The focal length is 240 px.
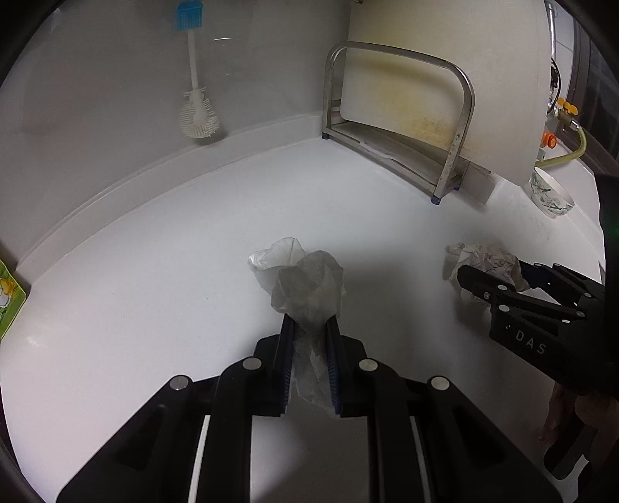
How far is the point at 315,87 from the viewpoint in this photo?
0.953 ft

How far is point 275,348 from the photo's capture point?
0.291 feet

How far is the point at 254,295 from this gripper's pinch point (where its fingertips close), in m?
0.060

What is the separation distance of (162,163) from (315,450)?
32.3 cm

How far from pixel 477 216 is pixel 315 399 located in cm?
28.7

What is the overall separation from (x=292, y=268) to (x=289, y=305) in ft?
0.060

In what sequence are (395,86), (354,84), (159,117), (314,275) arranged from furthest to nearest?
(354,84)
(395,86)
(159,117)
(314,275)

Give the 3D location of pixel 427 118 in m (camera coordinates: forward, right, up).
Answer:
(0.209, 0.133, 0.160)

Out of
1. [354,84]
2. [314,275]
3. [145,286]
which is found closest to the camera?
[314,275]

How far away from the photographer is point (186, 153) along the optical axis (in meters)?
0.247

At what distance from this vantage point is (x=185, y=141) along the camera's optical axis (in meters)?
0.237

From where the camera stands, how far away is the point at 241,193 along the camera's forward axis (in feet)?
0.832

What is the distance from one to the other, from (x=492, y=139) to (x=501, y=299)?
17.2cm

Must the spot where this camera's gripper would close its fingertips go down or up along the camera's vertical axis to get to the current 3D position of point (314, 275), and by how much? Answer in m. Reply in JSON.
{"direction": "up", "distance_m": 0.027}

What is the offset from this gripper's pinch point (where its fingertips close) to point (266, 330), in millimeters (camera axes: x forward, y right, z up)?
(27, -30, -14)

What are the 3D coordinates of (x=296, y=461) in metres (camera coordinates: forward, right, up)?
(0.102, -0.008, -0.119)

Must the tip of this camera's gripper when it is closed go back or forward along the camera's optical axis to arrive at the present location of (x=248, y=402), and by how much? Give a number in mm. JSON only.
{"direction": "back", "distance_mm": 69}

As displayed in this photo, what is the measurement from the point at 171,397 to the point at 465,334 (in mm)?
195

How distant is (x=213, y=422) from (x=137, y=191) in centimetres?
29.1

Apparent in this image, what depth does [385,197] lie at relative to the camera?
257 mm

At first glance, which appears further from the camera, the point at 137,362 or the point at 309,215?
the point at 309,215

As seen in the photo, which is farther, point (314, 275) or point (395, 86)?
point (395, 86)

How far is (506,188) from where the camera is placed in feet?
1.031

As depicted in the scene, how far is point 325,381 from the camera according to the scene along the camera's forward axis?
0.115 metres

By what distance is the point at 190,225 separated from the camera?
220 mm

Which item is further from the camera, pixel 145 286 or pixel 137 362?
pixel 145 286

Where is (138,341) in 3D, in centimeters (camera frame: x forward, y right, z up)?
(14.1, -13.3, -6.4)
